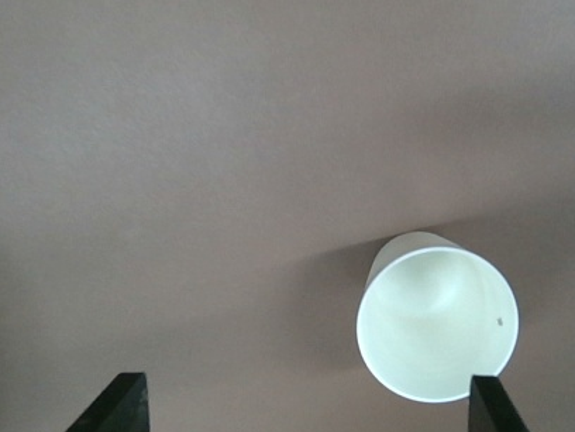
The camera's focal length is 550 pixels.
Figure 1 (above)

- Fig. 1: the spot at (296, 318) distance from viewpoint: 35.2 cm
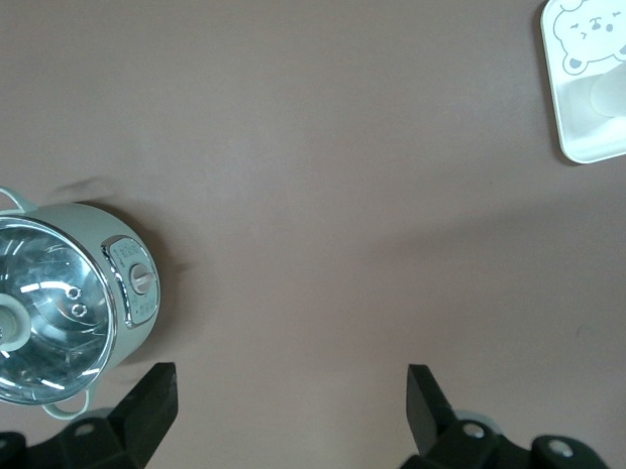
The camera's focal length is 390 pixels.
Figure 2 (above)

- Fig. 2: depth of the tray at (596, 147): 52.0 cm
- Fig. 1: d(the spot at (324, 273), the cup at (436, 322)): 7.5 cm
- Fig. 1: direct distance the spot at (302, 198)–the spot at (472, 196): 10.4 cm
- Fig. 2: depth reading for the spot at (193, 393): 62.5 cm
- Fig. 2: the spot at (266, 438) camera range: 62.8 cm
